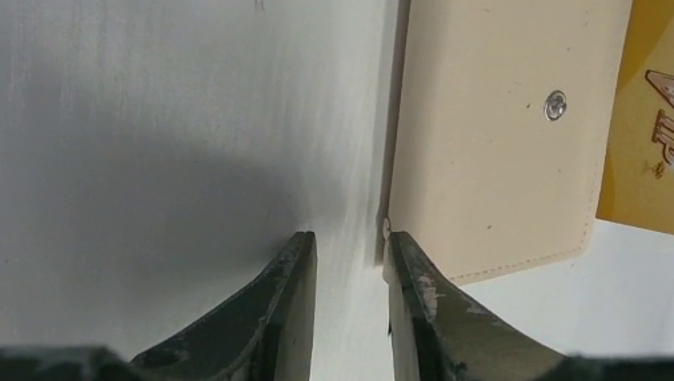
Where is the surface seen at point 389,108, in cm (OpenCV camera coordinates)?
(1.5, -2.3, 15.7)

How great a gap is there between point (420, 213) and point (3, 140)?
0.336 feet

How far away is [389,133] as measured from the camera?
16.0 cm

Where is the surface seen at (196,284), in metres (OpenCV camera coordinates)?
(-0.032, 0.021, 0.134)

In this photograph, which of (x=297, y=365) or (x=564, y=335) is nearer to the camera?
(x=297, y=365)

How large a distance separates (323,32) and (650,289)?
0.333 meters

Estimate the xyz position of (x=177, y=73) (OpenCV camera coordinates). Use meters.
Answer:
(-0.031, -0.023, 0.114)

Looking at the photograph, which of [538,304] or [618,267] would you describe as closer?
[538,304]

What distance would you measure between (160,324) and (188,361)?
2.54 inches

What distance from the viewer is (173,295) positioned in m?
0.131

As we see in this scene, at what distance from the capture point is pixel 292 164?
0.141m

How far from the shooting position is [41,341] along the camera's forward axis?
4.52 inches

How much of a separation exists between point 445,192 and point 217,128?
0.223 ft

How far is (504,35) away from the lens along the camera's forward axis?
0.151m

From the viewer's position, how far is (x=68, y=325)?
117mm

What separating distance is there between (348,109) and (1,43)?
0.078m

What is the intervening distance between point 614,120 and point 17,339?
17.2 centimetres

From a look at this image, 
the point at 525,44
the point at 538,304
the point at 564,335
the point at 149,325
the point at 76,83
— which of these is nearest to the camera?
the point at 76,83

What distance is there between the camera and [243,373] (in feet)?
0.213

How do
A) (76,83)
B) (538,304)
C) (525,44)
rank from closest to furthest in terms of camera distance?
1. (76,83)
2. (525,44)
3. (538,304)

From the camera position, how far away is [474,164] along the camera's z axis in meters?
0.161

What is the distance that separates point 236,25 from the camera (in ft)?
0.390

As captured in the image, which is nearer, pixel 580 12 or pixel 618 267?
pixel 580 12
